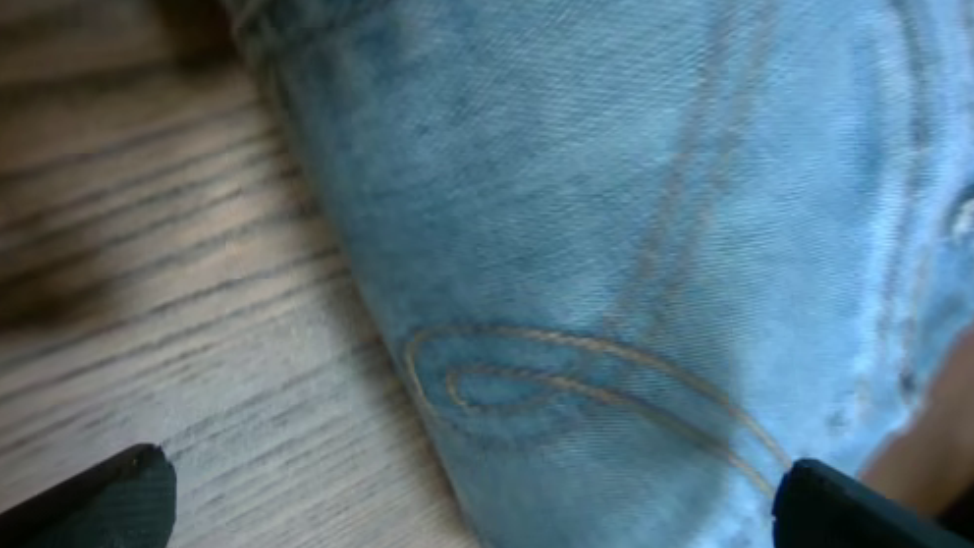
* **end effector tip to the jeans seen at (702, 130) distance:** 7 cm.
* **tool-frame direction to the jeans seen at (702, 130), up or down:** Up.
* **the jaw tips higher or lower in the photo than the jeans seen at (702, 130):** Lower.
